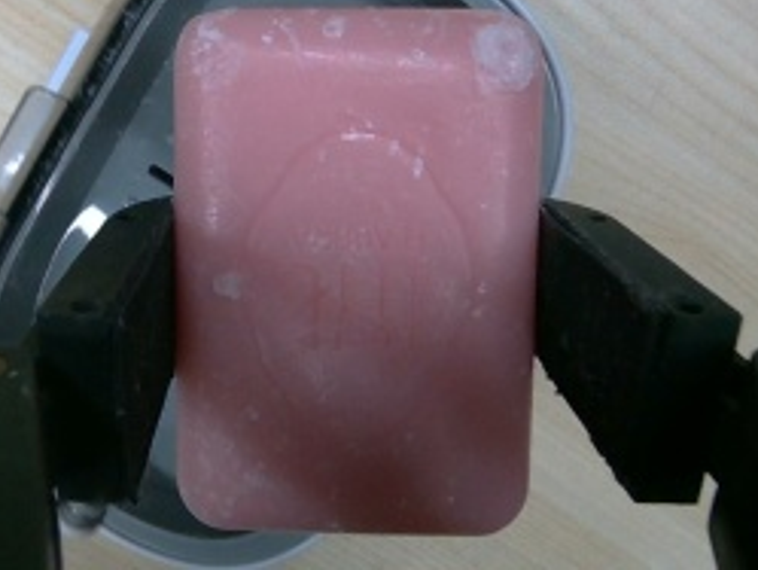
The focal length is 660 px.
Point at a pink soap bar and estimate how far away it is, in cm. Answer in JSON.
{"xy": [357, 147], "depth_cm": 8.4}
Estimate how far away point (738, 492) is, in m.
0.067
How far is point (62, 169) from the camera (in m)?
0.131
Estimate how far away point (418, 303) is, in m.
0.085
